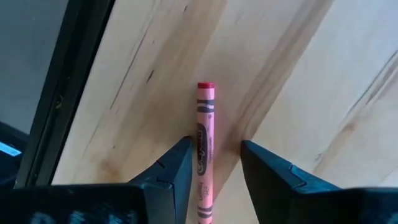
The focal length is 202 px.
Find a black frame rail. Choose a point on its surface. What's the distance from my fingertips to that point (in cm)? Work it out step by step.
Where the fingertips would meet: pixel (222, 147), depth: about 10.9 cm
Black frame rail: pixel (69, 93), depth: about 11.1 cm
Ahead = object depth - fingertip depth = 11.1 - 10.9 = 0.2 cm
Right of the fingertips: about -8.5 cm
Down from the fingertips: about -2.9 cm
Total distance = sqrt(ahead^2 + right^2 + down^2) = sqrt(0.2^2 + (-8.5)^2 + (-2.9)^2) = 9.0 cm
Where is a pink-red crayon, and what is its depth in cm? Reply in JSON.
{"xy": [205, 125], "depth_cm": 10.3}
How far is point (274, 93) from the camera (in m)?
0.10
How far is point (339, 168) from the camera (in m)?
0.11
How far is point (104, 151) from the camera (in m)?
0.12
